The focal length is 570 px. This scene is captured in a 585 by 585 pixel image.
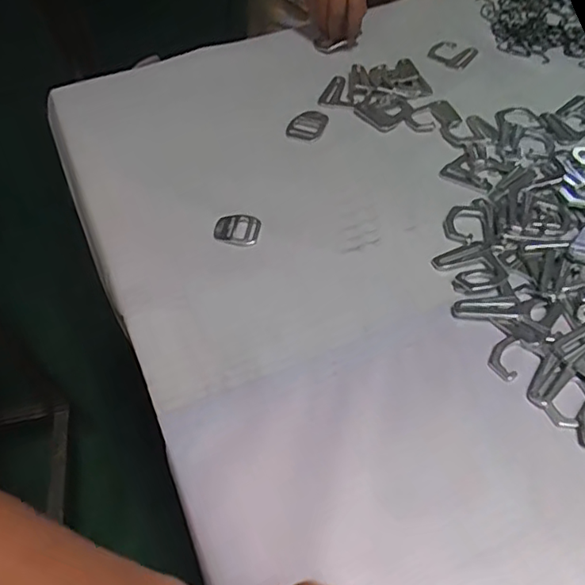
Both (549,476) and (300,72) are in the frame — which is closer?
(549,476)

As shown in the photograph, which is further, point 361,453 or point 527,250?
point 527,250

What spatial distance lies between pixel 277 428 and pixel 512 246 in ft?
0.812

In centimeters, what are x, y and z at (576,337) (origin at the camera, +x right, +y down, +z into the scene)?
(20.1, 3.2, 40.5)

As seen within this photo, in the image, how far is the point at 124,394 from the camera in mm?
1169

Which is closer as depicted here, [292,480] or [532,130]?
[292,480]

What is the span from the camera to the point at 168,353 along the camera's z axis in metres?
0.422

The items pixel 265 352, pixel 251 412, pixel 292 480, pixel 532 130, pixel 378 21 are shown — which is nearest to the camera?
pixel 292 480

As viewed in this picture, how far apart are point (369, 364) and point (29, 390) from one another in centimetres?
92.8

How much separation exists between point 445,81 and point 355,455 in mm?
467

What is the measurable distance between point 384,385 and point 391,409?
1.8 cm

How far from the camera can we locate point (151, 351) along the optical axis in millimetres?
420

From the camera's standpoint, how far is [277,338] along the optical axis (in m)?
0.429

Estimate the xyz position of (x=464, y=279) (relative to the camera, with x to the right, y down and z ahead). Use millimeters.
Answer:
(135, -10, 449)

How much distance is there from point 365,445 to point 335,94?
0.410 m

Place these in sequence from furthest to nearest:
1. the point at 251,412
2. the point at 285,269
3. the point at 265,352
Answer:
the point at 285,269 → the point at 265,352 → the point at 251,412

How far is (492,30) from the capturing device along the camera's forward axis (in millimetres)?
719

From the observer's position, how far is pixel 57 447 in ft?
3.809

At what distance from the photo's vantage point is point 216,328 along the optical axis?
0.443 m

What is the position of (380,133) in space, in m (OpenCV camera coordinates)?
(0.090, -0.163, 0.588)

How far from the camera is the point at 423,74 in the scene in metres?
0.645

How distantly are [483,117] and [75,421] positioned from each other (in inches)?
37.92

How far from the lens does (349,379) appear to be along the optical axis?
1.297 ft
